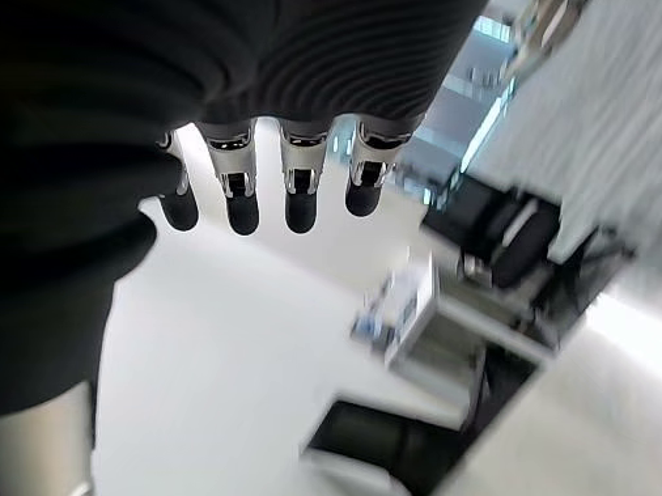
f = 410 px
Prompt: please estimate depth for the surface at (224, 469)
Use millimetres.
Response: 1000 millimetres

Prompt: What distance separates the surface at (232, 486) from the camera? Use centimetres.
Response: 98 centimetres

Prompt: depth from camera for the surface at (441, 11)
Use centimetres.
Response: 7 centimetres

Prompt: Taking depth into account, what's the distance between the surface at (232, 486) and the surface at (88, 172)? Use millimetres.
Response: 1127 millimetres

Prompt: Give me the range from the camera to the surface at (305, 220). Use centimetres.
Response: 20 centimetres

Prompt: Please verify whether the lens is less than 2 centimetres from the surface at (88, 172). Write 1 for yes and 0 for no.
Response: 0

